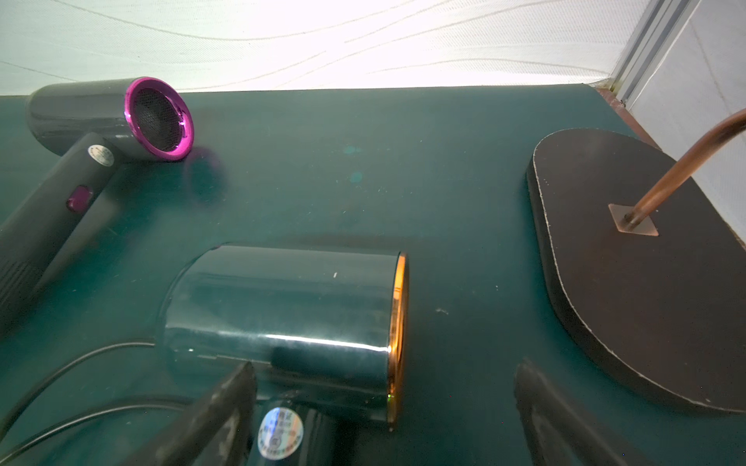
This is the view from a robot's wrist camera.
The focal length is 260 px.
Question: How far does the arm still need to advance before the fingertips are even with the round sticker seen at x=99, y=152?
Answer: 188 millimetres.

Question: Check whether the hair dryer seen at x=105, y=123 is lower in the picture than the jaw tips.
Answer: No.

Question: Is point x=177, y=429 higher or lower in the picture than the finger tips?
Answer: Lower.

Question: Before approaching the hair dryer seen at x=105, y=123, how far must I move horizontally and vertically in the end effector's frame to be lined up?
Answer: 274 millimetres to the left, 58 millimetres up.

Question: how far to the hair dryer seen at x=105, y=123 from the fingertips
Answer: 347 millimetres.

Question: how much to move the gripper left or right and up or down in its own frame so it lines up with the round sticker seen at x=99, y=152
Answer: 272 millimetres to the left, 35 millimetres up.

